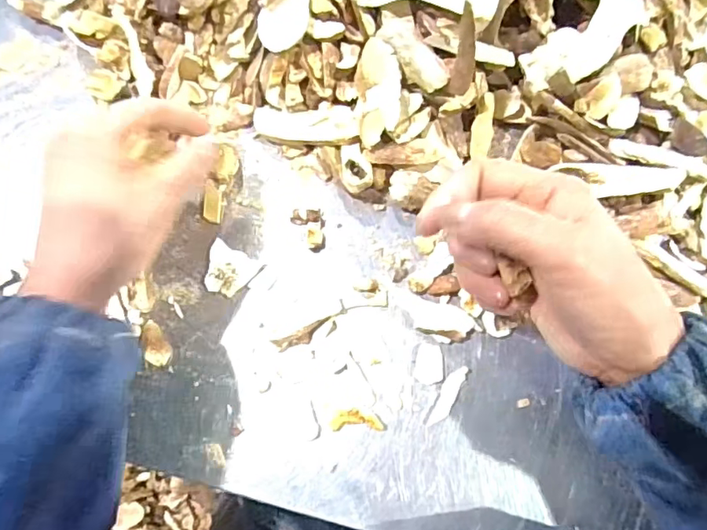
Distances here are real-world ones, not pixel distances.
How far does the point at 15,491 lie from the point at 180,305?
0.141m

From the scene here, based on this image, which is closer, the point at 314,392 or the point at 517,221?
the point at 517,221

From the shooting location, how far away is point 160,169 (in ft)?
0.929

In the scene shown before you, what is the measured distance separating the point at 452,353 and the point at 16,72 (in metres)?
0.347

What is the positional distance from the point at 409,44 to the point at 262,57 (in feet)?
0.312

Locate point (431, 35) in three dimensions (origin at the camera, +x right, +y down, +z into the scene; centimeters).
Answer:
(4.5, -13.3, 31.4)

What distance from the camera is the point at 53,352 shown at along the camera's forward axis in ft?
0.768

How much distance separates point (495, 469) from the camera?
0.314 meters

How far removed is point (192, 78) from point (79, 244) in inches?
6.32

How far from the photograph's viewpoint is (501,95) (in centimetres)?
34.5

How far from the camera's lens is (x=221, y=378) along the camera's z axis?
330 mm

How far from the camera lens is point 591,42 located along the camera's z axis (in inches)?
12.49

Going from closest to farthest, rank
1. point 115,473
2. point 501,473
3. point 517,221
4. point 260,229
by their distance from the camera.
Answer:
1. point 517,221
2. point 115,473
3. point 501,473
4. point 260,229

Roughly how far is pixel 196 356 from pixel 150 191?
0.111 metres

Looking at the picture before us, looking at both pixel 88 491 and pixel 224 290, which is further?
pixel 224 290

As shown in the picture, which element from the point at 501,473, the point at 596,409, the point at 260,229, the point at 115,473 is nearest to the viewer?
the point at 596,409

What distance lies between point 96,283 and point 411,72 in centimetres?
20.9

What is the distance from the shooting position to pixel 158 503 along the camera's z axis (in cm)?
59.6

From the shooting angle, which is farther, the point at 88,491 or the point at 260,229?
the point at 260,229

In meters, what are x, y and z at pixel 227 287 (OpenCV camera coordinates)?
(-0.078, 0.014, 0.338)

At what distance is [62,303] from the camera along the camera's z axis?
0.247m

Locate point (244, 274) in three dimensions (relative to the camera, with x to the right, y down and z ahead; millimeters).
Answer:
(-67, 6, 338)

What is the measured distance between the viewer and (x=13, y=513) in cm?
21.8
